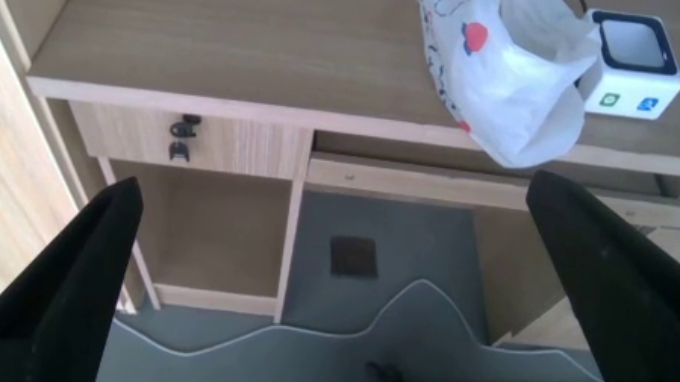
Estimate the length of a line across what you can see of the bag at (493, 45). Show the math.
Actual span ≈ 17.6 cm
Endpoints: (425, 55), (597, 32)
Apparent span = √((597 - 425)² + (55 - 32)²) = 174 px
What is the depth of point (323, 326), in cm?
108.4
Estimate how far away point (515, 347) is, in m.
1.091
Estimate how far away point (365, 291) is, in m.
1.134
